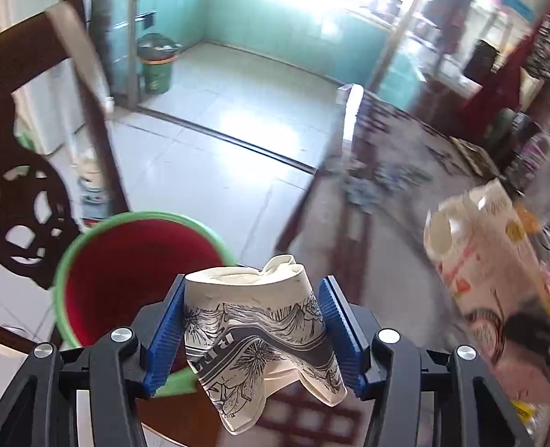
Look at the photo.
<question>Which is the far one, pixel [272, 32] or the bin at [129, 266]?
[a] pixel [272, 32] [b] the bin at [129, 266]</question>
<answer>[a] pixel [272, 32]</answer>
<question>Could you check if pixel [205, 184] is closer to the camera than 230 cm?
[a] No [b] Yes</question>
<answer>[b] Yes</answer>
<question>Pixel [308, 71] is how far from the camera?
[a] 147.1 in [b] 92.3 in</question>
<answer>[b] 92.3 in</answer>
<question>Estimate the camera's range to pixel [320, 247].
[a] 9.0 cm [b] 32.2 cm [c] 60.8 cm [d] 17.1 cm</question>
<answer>[b] 32.2 cm</answer>
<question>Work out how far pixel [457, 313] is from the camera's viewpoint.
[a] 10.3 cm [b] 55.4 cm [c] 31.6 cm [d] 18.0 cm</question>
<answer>[c] 31.6 cm</answer>
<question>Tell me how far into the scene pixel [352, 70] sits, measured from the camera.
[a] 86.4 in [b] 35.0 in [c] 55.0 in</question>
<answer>[a] 86.4 in</answer>
